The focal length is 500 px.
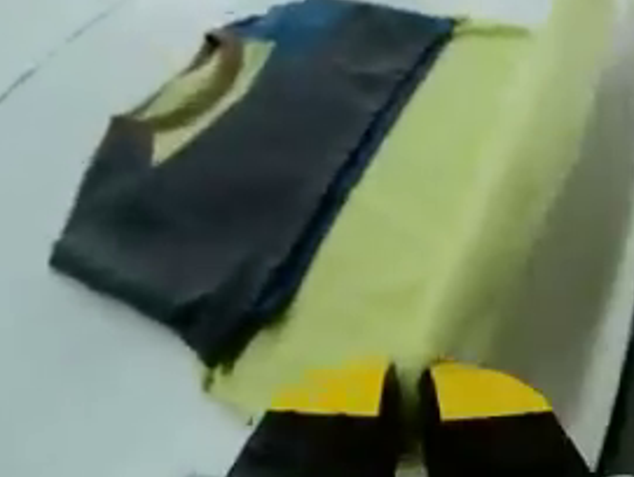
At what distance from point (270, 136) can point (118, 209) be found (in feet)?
0.38

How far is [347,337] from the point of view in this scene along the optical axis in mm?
246

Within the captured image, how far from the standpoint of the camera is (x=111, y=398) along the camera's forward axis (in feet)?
0.81

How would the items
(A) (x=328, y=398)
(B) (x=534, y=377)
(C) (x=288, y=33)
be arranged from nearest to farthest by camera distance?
(A) (x=328, y=398) → (B) (x=534, y=377) → (C) (x=288, y=33)

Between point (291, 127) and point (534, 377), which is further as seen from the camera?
point (291, 127)

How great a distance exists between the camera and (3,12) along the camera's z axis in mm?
581

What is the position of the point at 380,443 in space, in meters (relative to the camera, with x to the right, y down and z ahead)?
(0.010, 0.038, 0.086)

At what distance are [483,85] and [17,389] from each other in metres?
0.38

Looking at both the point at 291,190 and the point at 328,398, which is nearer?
the point at 328,398

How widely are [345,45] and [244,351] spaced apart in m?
0.26

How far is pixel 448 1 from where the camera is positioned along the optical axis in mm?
411

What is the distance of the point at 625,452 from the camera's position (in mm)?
193

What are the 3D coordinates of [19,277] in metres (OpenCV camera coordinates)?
(-0.207, 0.035, 0.301)

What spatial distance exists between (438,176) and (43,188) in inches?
11.58

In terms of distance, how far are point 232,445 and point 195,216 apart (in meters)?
0.14

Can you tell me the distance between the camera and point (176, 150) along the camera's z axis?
0.34 meters

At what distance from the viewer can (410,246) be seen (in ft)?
0.89

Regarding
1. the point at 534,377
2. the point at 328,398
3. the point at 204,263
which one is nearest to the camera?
the point at 328,398

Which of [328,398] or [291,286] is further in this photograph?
[291,286]

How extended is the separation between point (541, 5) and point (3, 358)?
0.52m

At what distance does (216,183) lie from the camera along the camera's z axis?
0.31 m

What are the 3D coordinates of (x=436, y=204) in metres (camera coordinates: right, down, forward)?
(0.069, -0.019, 0.282)

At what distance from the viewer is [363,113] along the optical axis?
334mm
